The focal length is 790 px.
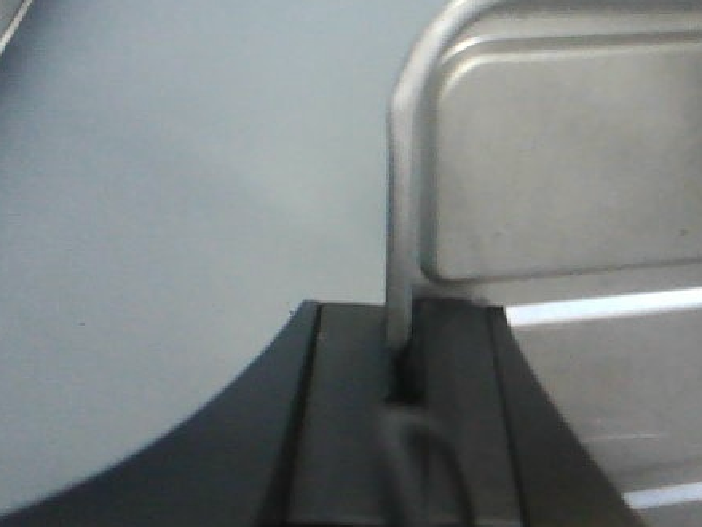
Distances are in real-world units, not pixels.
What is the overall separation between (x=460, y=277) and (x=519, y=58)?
0.037 m

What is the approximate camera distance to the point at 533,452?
8.5 centimetres

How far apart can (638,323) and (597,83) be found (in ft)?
0.159

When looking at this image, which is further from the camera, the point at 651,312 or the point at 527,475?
the point at 651,312

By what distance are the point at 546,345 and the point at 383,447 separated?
0.066 meters

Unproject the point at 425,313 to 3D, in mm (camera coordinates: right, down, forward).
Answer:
(10, 7, 112)

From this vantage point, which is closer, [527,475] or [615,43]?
[527,475]

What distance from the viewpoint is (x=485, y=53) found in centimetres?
12.2

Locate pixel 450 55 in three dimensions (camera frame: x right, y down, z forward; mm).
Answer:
(15, -32, 120)

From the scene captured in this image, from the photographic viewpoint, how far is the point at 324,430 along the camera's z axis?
0.303 ft

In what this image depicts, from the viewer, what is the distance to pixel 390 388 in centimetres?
10.1

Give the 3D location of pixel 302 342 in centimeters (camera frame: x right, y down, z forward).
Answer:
(-0.7, 1.1, 10.9)

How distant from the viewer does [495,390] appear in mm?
97

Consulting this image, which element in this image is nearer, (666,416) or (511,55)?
(511,55)

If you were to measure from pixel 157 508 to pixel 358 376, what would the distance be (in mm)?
39

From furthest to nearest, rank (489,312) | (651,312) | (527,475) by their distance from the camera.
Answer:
1. (651,312)
2. (489,312)
3. (527,475)

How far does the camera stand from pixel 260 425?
0.087 meters

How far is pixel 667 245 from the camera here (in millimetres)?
144

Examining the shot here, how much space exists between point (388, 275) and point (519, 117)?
35 mm

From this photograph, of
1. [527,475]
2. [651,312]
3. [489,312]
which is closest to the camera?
[527,475]

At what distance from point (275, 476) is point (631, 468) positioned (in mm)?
111

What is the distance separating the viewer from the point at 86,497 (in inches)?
2.80

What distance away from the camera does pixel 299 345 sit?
0.108 meters
